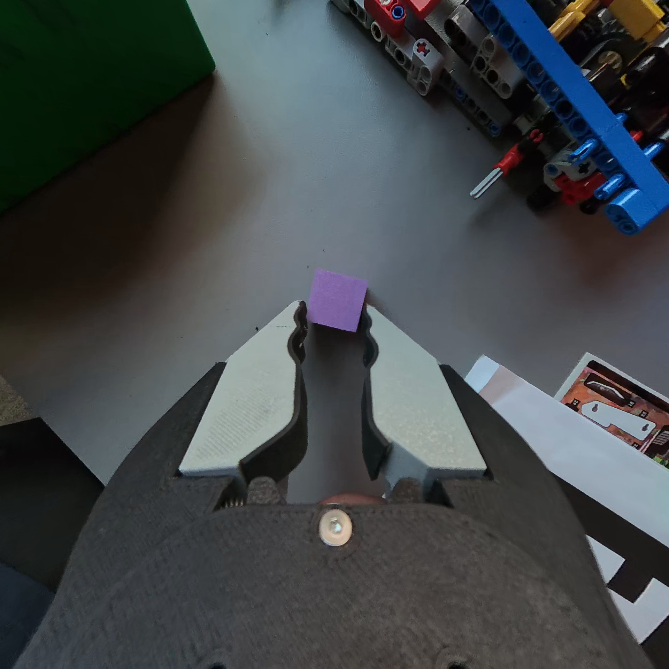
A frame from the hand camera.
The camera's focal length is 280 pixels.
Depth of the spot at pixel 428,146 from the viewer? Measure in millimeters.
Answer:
About 145 mm.
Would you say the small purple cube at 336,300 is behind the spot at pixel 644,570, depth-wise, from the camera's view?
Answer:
No.
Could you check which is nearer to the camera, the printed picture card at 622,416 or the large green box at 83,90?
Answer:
The large green box.
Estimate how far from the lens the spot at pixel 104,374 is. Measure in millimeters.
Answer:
About 170 mm.
